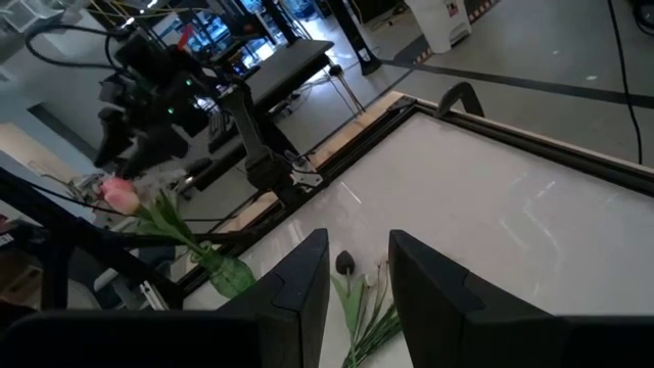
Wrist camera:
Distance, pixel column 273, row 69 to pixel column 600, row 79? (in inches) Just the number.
66.4
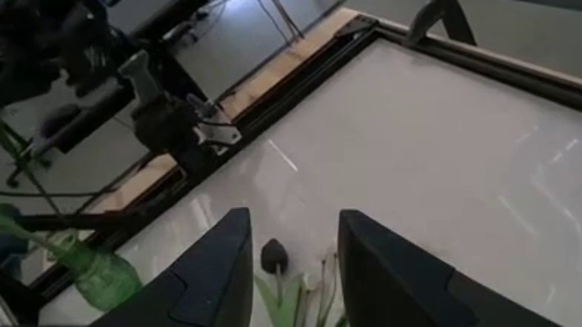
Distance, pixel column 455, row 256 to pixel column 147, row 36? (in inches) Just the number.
36.2
